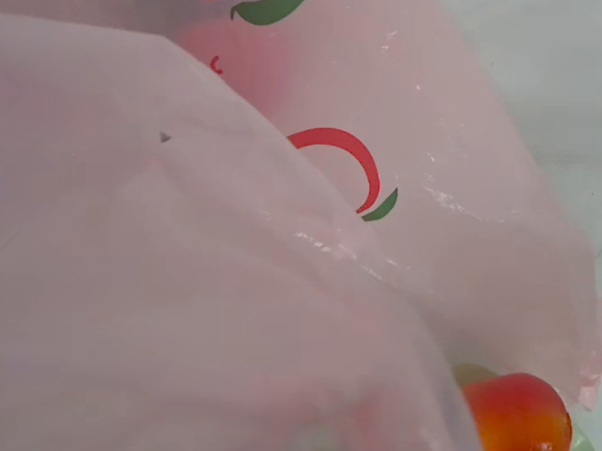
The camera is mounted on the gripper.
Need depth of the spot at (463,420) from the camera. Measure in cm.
9.3
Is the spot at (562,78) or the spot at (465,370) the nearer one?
spot at (465,370)
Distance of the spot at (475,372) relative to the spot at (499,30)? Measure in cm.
24.4
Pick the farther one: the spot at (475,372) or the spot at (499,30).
spot at (499,30)
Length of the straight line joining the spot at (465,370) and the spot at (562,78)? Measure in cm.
25.0
